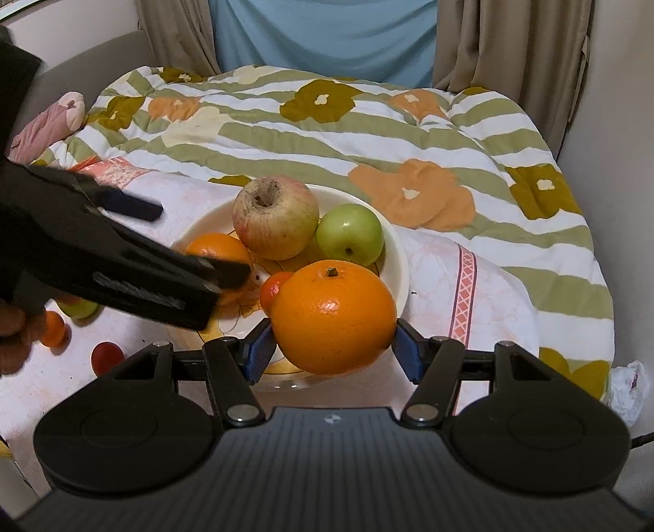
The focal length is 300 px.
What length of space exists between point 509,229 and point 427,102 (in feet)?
2.070

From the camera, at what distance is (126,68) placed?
1.102 metres

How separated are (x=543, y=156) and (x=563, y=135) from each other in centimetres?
50.1

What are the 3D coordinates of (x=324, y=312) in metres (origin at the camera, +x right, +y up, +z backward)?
(-0.003, -0.023, -0.117)

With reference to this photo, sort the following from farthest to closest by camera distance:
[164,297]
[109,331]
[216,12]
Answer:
[216,12], [109,331], [164,297]

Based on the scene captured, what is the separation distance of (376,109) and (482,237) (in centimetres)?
46.6

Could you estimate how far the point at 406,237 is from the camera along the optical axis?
0.296 meters

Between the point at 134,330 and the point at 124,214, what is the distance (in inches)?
4.24

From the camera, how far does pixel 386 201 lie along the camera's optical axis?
0.608 m

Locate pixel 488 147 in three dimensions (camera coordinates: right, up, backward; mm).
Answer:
(473, 310, -794)

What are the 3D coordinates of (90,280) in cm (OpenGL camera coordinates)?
(-8.6, -1.0, -8.4)

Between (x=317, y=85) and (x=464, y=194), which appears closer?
(x=464, y=194)

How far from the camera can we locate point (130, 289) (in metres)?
0.097

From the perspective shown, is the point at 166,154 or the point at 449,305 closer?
the point at 449,305

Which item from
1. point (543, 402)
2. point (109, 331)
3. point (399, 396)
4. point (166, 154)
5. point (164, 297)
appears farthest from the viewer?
point (166, 154)

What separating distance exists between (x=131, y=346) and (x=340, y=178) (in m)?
0.534

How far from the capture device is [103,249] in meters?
0.089

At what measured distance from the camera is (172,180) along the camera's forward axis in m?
0.379

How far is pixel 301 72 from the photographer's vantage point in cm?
100.4

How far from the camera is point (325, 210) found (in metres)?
0.295

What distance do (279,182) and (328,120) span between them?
0.639 m

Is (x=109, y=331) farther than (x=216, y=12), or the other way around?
(x=216, y=12)

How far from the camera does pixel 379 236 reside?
0.235m
